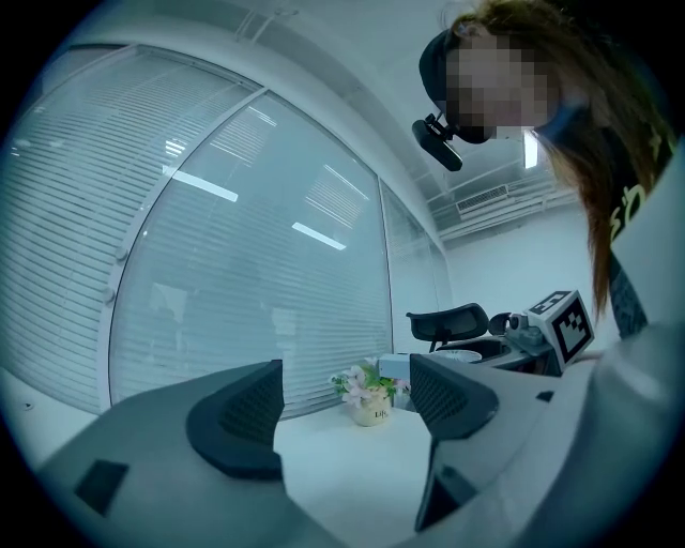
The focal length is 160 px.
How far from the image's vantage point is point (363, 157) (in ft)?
3.907

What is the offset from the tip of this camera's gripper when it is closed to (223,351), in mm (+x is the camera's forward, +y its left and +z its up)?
(221, 316, -144)

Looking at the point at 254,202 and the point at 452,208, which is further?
the point at 452,208

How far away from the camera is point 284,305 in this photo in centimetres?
48.7

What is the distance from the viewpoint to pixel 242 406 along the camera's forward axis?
0.049 meters

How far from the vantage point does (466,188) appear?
91.26 inches

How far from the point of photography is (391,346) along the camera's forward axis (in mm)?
833

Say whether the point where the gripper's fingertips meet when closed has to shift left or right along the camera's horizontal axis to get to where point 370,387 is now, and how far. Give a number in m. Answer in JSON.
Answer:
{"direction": "right", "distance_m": 0.062}

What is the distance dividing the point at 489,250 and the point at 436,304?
74.18 inches

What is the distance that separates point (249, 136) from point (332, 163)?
0.498 metres

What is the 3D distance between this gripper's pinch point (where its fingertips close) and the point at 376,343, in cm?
72.7

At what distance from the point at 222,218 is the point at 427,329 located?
862 mm

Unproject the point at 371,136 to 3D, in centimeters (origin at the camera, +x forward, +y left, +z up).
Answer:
(155.7, -32.9, 163.9)

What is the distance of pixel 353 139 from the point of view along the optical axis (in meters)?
1.170

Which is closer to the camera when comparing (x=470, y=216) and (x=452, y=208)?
(x=470, y=216)

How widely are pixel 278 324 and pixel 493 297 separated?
308.8 cm

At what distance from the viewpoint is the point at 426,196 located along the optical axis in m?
2.692

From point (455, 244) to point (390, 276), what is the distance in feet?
8.895

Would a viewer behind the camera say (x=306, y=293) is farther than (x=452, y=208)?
No

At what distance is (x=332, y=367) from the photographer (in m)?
0.556

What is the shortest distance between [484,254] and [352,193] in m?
2.856

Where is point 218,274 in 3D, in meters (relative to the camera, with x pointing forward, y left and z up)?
(0.368, 0.334, -0.001)

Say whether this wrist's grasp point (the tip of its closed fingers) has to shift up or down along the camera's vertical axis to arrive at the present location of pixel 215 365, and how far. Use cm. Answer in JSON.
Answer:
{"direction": "down", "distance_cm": 17.5}

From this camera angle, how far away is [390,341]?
0.835 metres

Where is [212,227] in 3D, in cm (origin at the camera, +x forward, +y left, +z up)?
(37.2, 37.2, 13.3)

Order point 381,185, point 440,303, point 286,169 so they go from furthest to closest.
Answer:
point 440,303 > point 381,185 > point 286,169

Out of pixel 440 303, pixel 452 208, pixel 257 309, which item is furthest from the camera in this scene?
pixel 452 208
